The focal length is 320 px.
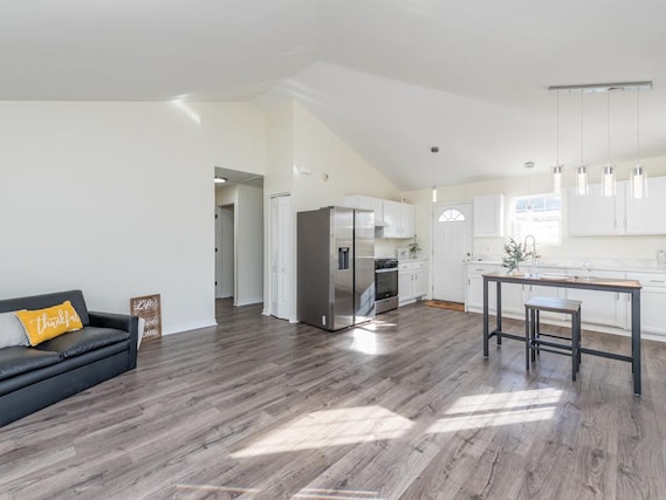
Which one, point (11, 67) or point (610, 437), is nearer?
point (610, 437)

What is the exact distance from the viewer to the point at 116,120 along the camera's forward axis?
4.01 m

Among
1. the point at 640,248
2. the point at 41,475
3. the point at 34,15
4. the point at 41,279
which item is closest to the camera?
the point at 41,475

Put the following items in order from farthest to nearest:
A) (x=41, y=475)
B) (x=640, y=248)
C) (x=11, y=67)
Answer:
(x=640, y=248)
(x=11, y=67)
(x=41, y=475)

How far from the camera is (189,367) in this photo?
133 inches

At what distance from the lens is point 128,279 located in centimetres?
416

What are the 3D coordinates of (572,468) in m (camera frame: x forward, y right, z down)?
(1.92, 1.42, 1.30)

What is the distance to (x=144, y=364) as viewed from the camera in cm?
342

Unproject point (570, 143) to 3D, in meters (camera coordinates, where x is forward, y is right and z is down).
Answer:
(4.83, 3.54, -1.59)

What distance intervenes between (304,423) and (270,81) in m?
4.39

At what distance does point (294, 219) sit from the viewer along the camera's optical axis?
529 centimetres

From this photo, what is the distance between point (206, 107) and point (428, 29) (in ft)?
11.5

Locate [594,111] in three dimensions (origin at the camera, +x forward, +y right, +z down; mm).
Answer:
(4008, 3224, -1710)

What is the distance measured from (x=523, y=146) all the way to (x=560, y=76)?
1.97 meters

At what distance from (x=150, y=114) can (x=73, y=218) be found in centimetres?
171

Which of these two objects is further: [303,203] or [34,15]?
[303,203]

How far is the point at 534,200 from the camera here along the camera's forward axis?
591 cm

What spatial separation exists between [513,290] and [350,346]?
10.7ft

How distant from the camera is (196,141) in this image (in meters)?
4.79

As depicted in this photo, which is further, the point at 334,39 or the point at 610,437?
the point at 334,39

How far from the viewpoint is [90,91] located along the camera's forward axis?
11.4 ft

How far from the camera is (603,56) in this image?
2852 mm

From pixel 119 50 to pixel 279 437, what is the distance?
3489 millimetres
